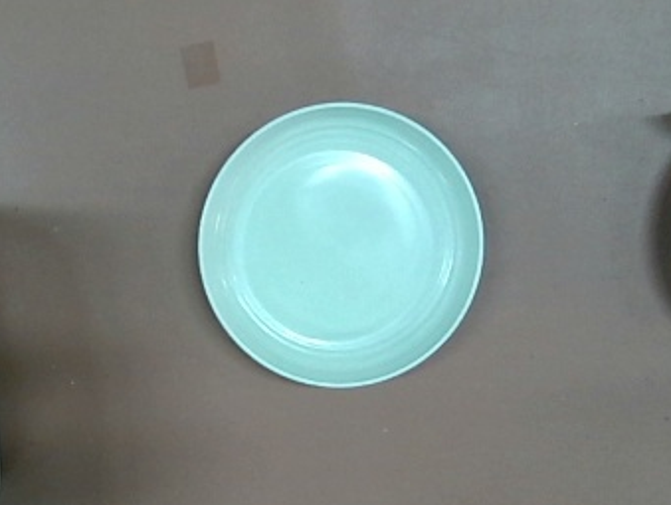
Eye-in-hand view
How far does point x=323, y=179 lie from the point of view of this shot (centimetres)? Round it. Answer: 56 cm
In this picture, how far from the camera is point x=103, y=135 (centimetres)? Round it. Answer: 55 cm
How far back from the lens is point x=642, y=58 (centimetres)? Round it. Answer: 58 cm
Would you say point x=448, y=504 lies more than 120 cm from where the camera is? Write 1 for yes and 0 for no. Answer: 0
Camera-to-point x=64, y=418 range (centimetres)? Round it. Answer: 56 cm
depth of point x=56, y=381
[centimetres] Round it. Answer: 55 cm
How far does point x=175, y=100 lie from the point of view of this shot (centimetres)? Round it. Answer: 55 cm
